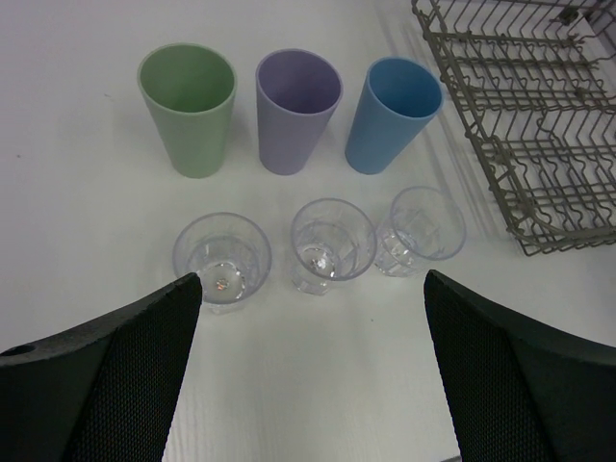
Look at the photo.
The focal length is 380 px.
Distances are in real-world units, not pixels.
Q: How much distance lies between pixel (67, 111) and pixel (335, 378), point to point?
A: 436 mm
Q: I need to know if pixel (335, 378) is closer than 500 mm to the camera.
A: Yes
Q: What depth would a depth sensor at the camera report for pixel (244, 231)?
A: 355 mm
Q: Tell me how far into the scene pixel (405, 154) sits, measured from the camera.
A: 526 mm
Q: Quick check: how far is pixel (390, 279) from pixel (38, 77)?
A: 491 mm
